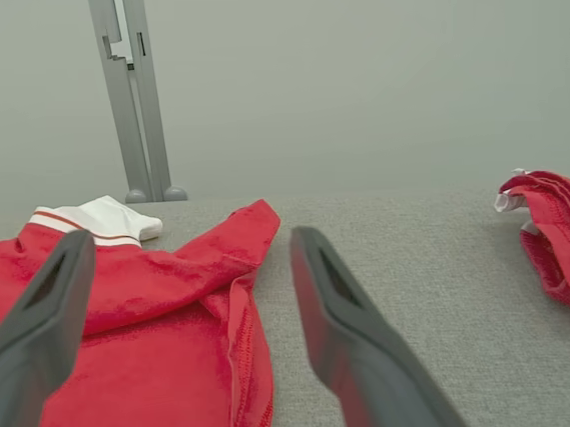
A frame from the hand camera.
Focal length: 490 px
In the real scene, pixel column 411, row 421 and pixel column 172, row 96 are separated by 74.8 centimeters, point to point.
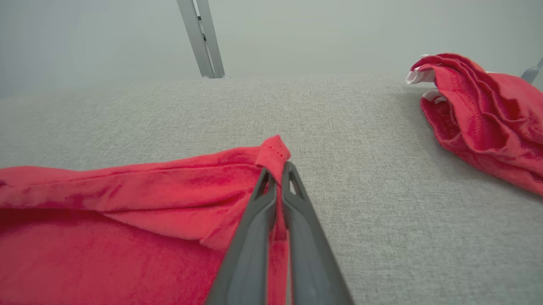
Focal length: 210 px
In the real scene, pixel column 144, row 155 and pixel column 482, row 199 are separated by 27.8 centimeters, point to point.
